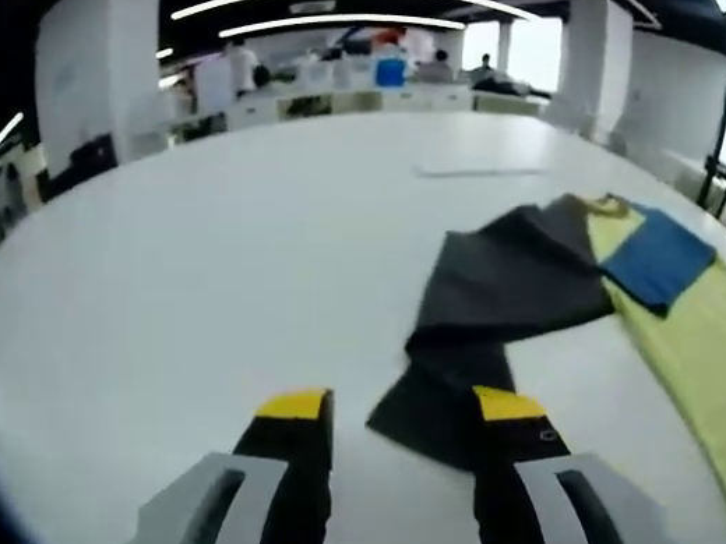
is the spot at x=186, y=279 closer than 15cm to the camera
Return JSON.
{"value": false}

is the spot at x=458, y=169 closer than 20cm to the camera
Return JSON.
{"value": false}

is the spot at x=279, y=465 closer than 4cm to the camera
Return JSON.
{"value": false}

